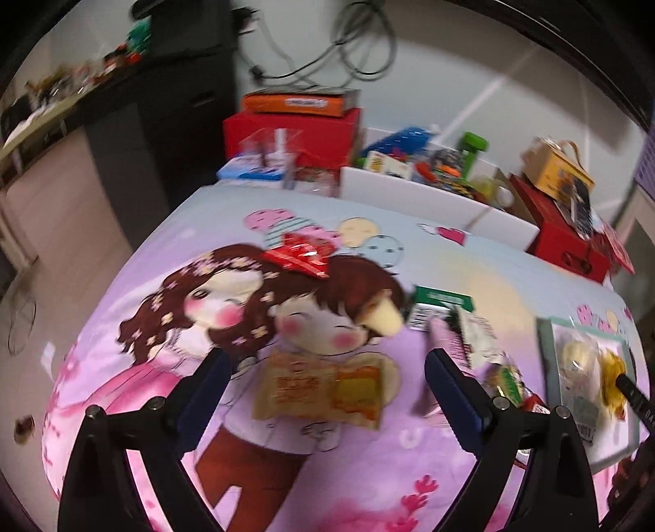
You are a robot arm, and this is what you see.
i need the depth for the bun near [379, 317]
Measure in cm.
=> The camera is 23.7 cm from the bun near [379, 317].
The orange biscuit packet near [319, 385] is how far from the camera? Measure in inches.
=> About 7.1 in from the camera.
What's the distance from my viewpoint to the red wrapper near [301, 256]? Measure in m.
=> It's 0.265 m away.
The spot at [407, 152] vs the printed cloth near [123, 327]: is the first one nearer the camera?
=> Nope.
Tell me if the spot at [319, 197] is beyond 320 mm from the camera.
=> Yep.
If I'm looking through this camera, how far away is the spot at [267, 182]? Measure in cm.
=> Depth: 45.1 cm.
